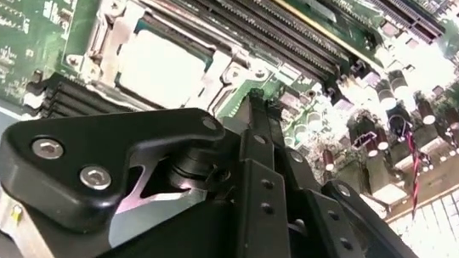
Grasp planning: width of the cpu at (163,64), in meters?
0.047 m.
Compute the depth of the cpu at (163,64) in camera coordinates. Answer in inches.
7.2 in.
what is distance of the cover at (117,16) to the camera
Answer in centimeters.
16.8 cm.
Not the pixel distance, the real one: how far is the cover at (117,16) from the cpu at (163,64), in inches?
1.3 in.
